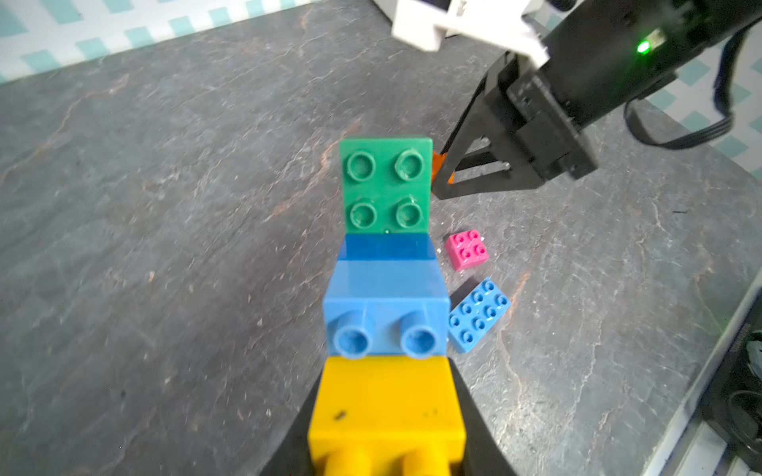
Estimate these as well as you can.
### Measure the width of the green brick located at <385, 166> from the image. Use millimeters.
28 mm

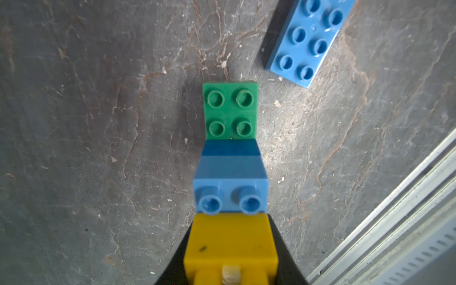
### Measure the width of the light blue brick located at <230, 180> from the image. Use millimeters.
31 mm

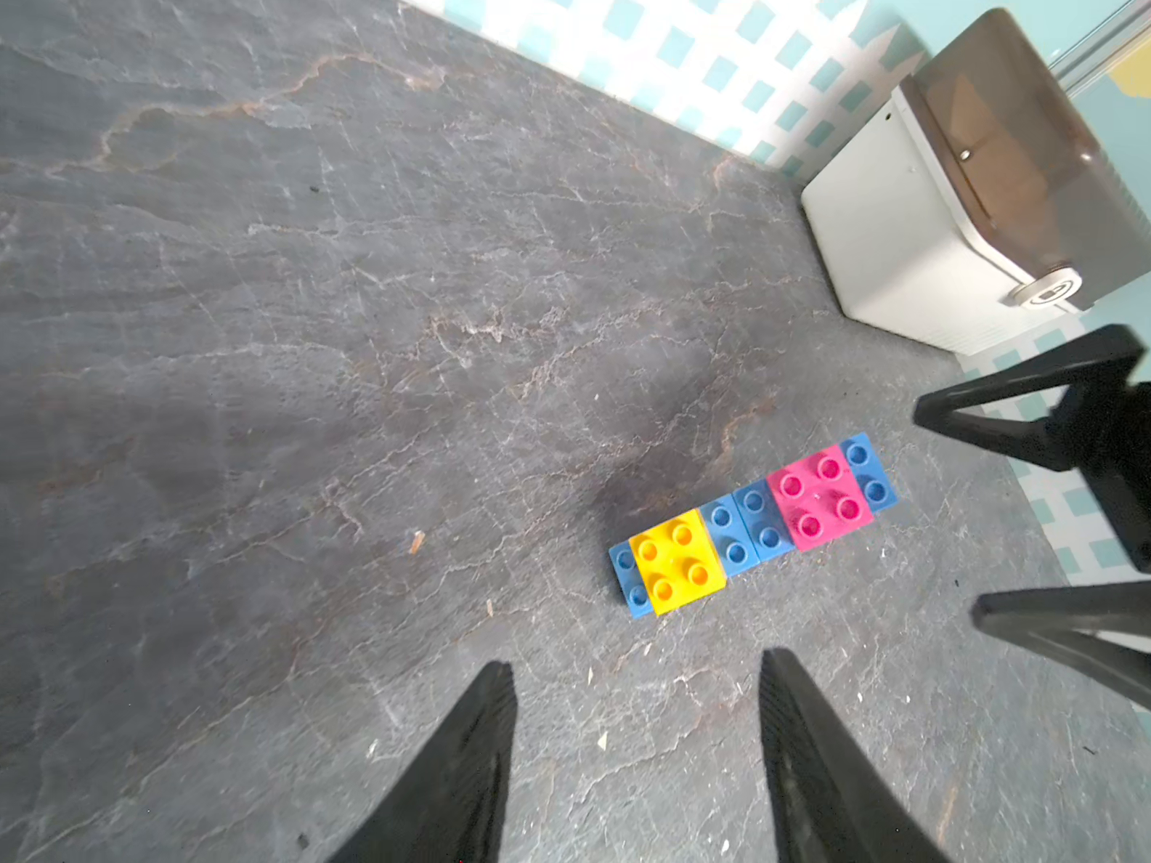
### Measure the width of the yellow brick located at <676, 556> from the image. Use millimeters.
33 mm

